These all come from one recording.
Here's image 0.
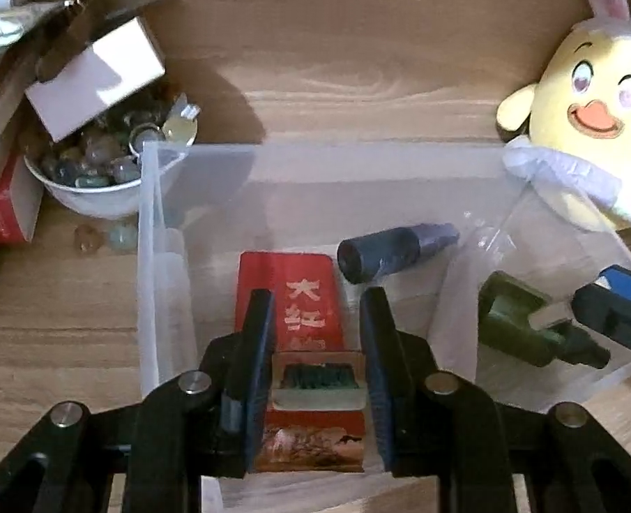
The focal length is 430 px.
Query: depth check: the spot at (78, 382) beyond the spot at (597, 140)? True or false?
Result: False
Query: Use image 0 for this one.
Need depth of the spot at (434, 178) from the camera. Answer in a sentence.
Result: Relative to the camera, the spot at (434, 178) sits at a depth of 24.9 cm.
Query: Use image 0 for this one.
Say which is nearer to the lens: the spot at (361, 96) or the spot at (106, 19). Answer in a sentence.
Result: Depth-wise, of the spot at (361, 96) and the spot at (106, 19), the nearer is the spot at (106, 19).
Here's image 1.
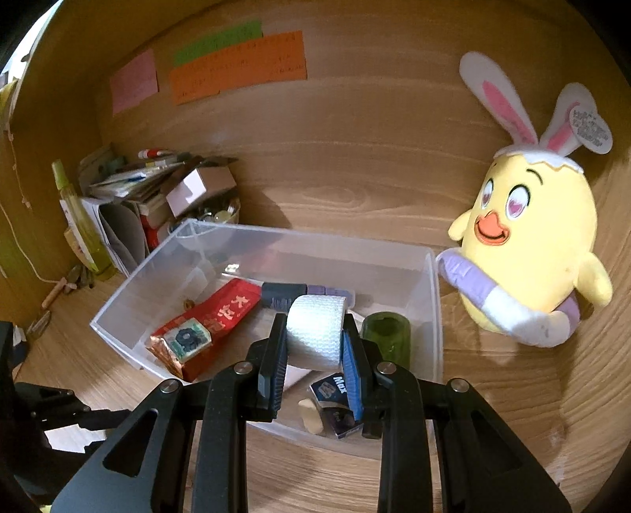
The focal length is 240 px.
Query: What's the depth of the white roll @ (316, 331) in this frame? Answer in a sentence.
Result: The estimated depth of the white roll @ (316, 331) from the camera is 10.4 cm.
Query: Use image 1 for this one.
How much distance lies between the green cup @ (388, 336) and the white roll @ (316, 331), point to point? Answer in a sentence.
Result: The direct distance between the green cup @ (388, 336) and the white roll @ (316, 331) works out to 9.2 cm.
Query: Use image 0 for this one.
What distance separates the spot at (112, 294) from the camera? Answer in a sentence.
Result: Measured from the camera, the spot at (112, 294) is 21.9 cm away.
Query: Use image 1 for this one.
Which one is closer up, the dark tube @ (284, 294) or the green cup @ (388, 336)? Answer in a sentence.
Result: In the depth comparison of the dark tube @ (284, 294) and the green cup @ (388, 336), the closer one is the green cup.
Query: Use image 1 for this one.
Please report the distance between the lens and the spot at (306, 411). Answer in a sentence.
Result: From the look of it, the spot at (306, 411) is 12.9 cm from the camera.
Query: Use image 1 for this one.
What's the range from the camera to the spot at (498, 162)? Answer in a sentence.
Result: The estimated depth of the spot at (498, 162) from the camera is 15.6 cm.
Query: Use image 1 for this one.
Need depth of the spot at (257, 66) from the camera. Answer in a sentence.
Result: The depth of the spot at (257, 66) is 21.5 cm.
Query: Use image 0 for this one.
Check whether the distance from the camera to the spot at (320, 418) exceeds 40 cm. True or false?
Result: False
